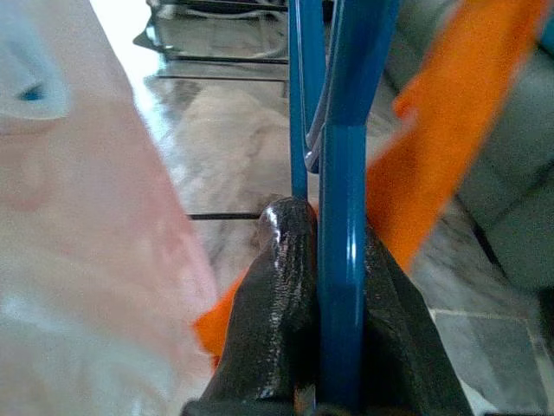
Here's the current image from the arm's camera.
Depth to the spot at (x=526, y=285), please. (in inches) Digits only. 32.1
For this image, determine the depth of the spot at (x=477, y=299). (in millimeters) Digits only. 855
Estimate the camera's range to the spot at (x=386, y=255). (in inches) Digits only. 2.9
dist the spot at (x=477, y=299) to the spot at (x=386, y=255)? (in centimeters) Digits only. 93.5
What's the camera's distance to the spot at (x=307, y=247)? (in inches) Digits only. 2.7
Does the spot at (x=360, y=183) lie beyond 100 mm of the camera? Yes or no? no
